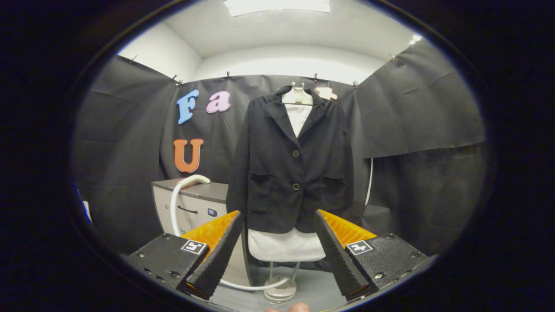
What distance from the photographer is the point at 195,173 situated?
36.27 inches

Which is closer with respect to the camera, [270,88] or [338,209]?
[338,209]

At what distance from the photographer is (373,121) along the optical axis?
31.89 inches

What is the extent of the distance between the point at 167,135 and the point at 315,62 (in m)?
1.611

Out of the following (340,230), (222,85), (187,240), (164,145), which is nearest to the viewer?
(187,240)

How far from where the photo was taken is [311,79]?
105.1cm

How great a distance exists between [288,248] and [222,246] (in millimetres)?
448

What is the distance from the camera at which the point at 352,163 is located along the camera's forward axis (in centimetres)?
50.9

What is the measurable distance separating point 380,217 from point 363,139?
27.46 inches

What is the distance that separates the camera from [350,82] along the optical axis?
41.72 inches

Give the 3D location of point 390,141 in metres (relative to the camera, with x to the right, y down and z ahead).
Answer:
(0.656, -0.112, 0.646)

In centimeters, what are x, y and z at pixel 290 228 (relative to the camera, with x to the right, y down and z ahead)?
(3.0, 27.4, 41.7)

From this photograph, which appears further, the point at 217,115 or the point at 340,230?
the point at 217,115

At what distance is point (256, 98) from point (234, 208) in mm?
526

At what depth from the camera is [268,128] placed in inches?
19.65

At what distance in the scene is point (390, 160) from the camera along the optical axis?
719 mm

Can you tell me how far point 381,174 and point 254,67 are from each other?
150.9 centimetres

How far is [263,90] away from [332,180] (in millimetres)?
957

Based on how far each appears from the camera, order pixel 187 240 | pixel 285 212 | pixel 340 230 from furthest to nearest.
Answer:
pixel 285 212 → pixel 340 230 → pixel 187 240

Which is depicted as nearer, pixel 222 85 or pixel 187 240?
pixel 187 240

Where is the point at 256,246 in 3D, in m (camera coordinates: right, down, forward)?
(-0.091, 0.371, 0.407)

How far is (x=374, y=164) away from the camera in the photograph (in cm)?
91.4

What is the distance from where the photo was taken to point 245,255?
17.93 inches
